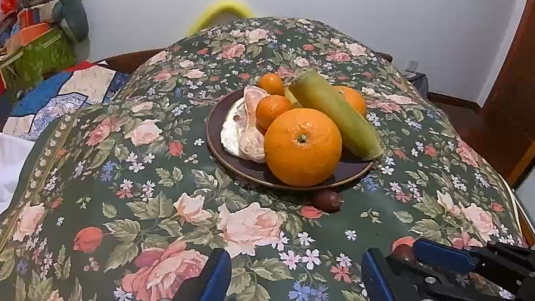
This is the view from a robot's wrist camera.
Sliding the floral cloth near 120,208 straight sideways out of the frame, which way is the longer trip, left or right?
Right
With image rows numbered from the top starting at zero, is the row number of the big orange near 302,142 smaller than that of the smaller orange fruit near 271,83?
No
